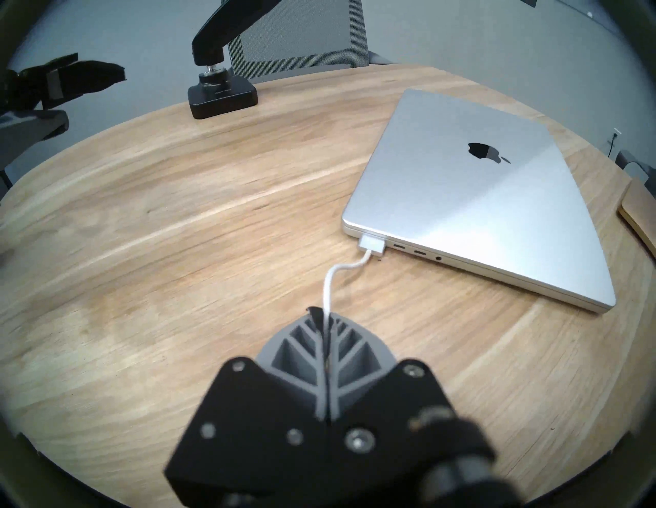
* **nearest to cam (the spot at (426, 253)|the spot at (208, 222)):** the spot at (426, 253)
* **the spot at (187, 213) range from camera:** 8.2 in
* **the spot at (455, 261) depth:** 6.5 in
